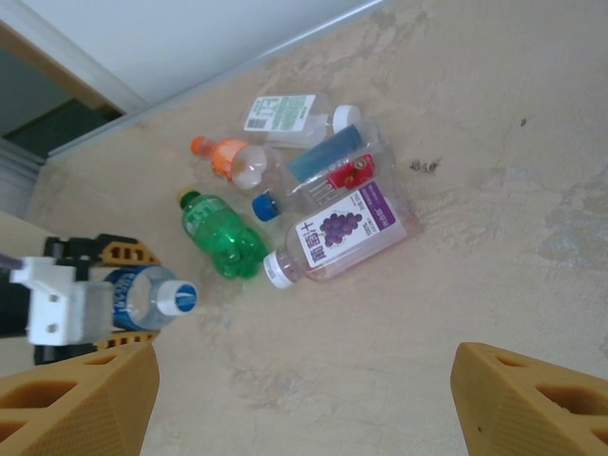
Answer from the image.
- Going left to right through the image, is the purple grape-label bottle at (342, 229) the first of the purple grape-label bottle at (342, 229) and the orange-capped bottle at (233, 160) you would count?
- no
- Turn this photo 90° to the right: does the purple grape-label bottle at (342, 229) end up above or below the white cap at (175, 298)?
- below
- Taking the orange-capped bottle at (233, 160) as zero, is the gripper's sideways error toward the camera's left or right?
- right
